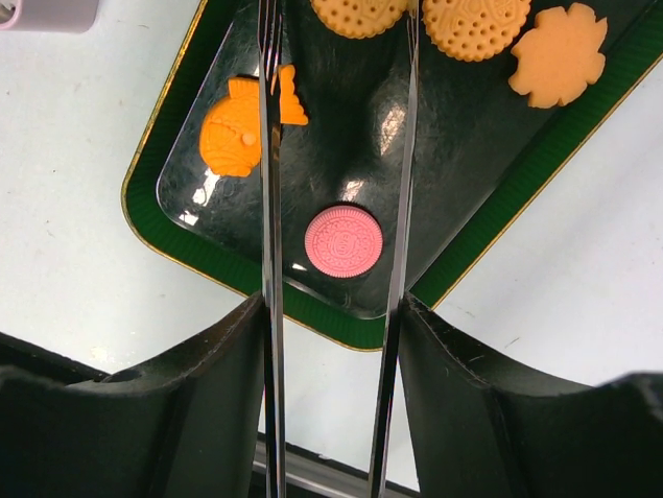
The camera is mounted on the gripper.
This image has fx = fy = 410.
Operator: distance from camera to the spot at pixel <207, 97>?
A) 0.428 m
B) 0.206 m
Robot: B) 0.206 m
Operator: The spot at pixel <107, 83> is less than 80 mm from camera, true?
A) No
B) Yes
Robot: A) No
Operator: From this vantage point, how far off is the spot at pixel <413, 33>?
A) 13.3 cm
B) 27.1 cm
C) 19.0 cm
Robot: C) 19.0 cm
